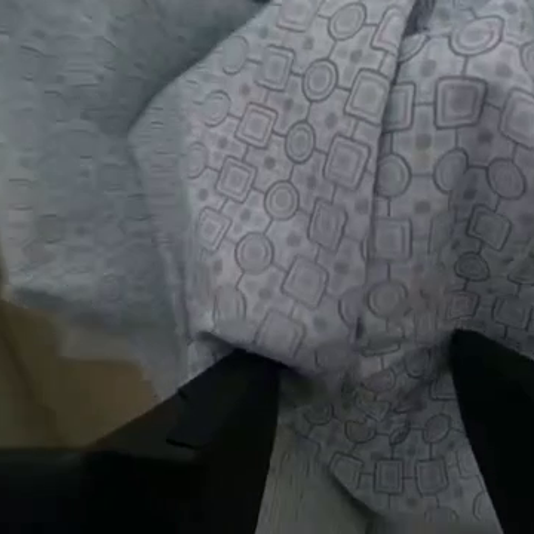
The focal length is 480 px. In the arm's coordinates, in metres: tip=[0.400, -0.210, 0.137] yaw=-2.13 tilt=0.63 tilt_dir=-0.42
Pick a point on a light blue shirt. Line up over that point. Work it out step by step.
Light blue shirt: pixel (362, 349)
Spot straight below the gripper: (367, 353)
Offset right in the image ≈ -0.001 m
Offset up in the image ≈ -0.001 m
Image right, in the arm's axes = (cos(yaw), sin(yaw)) = (cos(-2.13), sin(-2.13)) = (-0.531, -0.848)
Image up, in the arm's axes = (-sin(yaw), cos(yaw)) = (0.848, -0.531)
Move = offset right * image right + offset up * image up = -0.001 * (-0.531, -0.848) + (-0.001) * (0.848, -0.531) = (0.000, 0.001) m
Target = tip + move = (0.400, -0.210) + (0.000, 0.001) = (0.400, -0.209) m
Distance to move = sqrt(0.000^2 + 0.001^2) = 0.001 m
Lined up already (within 0.02 m)? 0.001 < 0.02, so yes
